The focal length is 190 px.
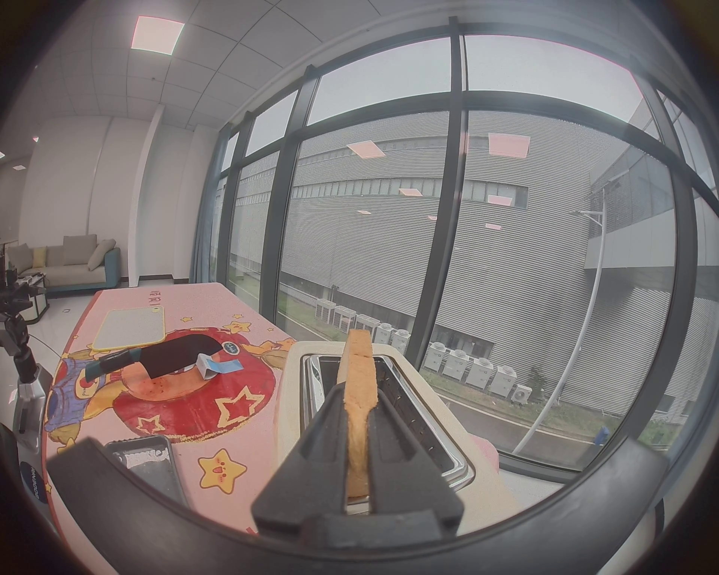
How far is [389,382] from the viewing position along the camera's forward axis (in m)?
0.171

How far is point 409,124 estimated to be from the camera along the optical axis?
3.290ft

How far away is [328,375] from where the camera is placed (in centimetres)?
16.6

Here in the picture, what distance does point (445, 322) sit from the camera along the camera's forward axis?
3.142 ft

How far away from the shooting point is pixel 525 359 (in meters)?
0.736

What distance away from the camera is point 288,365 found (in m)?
0.167

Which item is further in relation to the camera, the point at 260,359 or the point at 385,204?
the point at 385,204

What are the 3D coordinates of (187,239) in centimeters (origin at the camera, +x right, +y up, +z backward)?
(-300.9, 85.2, -271.4)

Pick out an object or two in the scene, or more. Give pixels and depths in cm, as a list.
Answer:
- bread (359, 371): 8.9 cm

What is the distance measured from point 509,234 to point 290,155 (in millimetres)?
1868

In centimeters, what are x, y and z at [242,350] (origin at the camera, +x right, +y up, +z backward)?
(-27.3, -15.0, -41.0)

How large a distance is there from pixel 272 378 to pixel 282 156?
1.898 meters

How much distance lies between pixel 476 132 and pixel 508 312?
956 millimetres

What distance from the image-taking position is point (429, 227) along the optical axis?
1019mm

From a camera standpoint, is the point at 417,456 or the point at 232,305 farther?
the point at 232,305

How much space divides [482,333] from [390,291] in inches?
22.57

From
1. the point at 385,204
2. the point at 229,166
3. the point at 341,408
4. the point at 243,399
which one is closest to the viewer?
the point at 341,408

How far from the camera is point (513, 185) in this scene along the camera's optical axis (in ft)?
2.337
